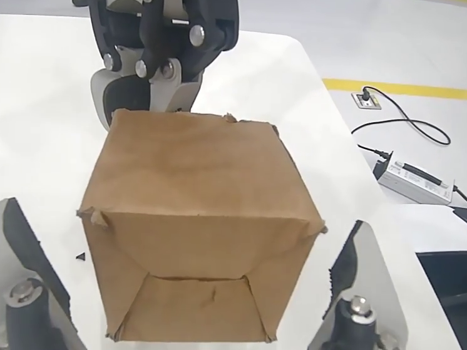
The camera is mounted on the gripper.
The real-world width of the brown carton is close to 7.8 cm.
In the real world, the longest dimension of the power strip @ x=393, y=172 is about 29.2 cm.
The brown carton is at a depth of 9.7 cm.
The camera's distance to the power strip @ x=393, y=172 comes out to 109.5 cm.
